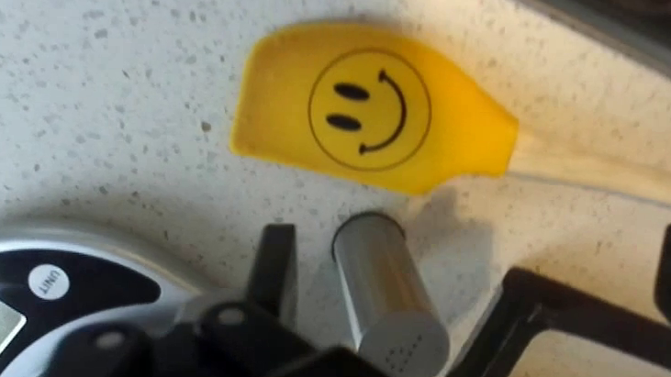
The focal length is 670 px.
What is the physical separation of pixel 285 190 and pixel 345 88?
0.053m

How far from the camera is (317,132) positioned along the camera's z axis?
0.893 ft

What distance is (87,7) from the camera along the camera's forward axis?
253 mm

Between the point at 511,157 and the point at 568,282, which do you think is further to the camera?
the point at 568,282

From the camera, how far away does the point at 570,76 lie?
0.937 feet

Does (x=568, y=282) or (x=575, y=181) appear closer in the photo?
(x=575, y=181)

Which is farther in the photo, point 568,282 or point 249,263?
point 568,282

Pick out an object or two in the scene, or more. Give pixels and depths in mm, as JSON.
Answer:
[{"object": "salt shaker", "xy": [388, 297], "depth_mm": 235}, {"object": "yellow smiley spatula", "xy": [370, 108], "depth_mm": 268}]

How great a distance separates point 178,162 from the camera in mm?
280

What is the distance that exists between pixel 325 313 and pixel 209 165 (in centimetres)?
8.9

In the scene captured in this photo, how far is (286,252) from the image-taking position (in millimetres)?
143

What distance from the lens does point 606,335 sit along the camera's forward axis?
30.5 centimetres

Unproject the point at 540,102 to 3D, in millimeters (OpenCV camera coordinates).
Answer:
(88, -37, 288)

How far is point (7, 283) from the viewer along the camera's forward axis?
26.9 cm

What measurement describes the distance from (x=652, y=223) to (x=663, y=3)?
0.118 metres

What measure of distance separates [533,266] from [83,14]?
0.225 meters

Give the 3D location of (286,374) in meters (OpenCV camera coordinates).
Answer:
(-0.007, 0.026, 0.094)

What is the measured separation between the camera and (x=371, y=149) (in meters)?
0.274
